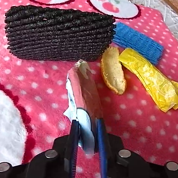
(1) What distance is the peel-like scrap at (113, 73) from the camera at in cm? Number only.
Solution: 17.7
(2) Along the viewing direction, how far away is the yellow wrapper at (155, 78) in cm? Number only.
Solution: 17.0
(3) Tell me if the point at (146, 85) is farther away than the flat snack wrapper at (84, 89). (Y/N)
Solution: Y
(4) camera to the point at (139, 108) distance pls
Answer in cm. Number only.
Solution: 16.8
